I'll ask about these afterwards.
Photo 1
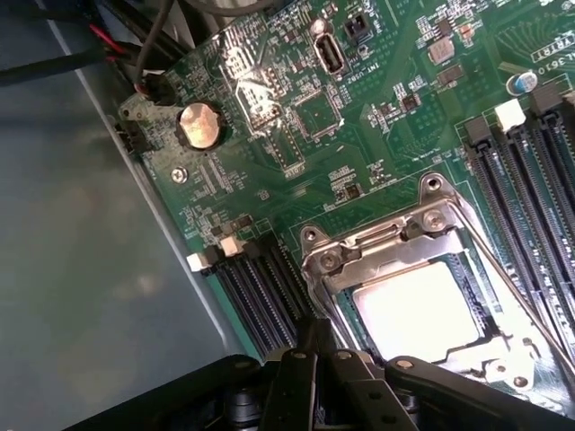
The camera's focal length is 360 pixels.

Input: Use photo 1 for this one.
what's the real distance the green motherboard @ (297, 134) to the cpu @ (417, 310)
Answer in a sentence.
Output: They're about 9.0 cm apart.
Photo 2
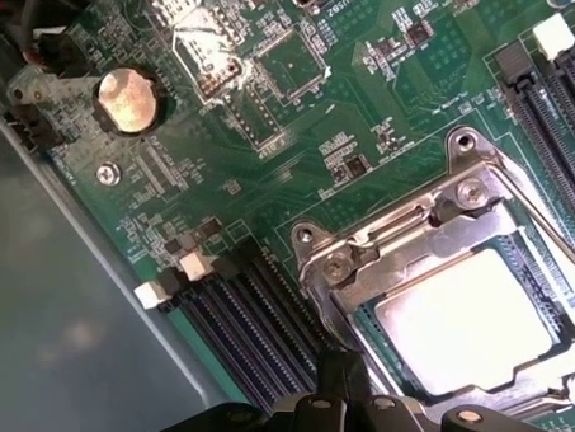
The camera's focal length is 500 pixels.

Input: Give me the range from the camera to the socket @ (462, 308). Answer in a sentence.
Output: It's 14.8 cm away.
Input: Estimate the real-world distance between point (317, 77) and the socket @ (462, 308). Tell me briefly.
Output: ~8.1 cm
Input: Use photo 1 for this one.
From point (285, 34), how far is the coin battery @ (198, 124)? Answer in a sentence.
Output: It comes to 5.3 cm.
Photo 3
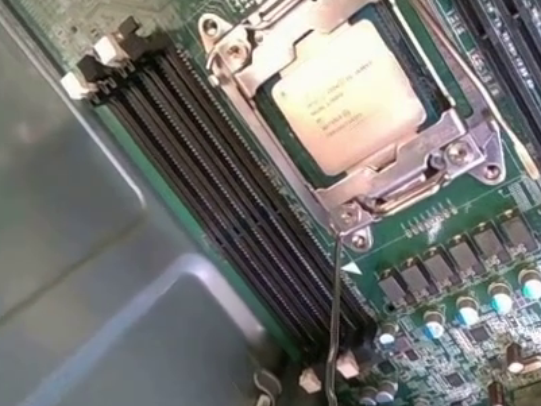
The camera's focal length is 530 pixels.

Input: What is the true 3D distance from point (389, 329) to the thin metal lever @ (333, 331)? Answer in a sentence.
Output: It's about 2.3 cm.
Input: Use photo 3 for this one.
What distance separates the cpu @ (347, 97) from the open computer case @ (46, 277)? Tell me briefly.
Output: Around 11.3 cm.
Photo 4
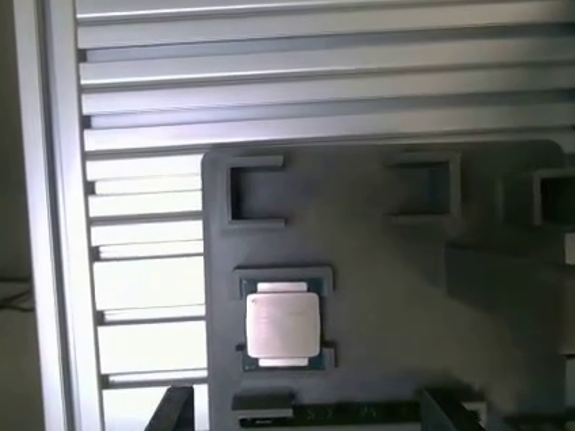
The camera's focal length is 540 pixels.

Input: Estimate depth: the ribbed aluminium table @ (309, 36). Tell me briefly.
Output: 32.1 cm.
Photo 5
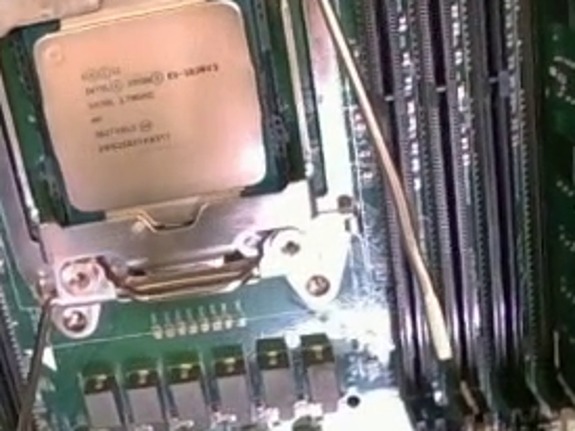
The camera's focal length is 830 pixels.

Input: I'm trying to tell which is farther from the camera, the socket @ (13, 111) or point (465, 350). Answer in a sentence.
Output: That would be point (465, 350).
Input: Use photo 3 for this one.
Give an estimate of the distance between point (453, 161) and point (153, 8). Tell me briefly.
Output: Best guess: 11.9 cm.
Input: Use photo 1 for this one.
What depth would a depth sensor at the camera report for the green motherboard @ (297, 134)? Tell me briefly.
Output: Maybe 15.1 cm.
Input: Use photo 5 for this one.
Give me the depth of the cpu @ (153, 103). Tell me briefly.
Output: About 16.4 cm from the camera.
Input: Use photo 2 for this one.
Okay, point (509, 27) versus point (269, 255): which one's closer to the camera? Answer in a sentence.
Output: It's point (509, 27).
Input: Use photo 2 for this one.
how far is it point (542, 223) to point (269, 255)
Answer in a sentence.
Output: It comes to 8.3 cm.
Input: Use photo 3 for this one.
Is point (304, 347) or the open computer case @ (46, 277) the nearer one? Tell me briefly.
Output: Looks like the open computer case @ (46, 277).
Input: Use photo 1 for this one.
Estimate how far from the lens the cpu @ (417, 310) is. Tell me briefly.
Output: 14.8 cm, roughly.
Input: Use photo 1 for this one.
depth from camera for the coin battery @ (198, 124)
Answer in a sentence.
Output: Its depth is about 15.8 cm.
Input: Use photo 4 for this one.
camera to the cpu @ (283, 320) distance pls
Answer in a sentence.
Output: That's 29.9 cm.
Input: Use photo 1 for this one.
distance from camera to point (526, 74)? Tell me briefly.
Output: Estimated at 11.5 cm.
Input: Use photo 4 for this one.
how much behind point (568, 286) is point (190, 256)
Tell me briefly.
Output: 13.7 cm.
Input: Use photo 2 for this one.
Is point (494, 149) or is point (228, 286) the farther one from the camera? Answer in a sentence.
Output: Point (228, 286) is further.
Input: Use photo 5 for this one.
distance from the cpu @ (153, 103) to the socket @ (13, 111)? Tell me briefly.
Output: Best guess: 3.1 cm.
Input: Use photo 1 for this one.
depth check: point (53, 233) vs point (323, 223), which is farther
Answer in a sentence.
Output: Point (323, 223) is deeper.
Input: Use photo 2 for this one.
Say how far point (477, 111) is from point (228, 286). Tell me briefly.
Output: Approximately 9.5 cm.
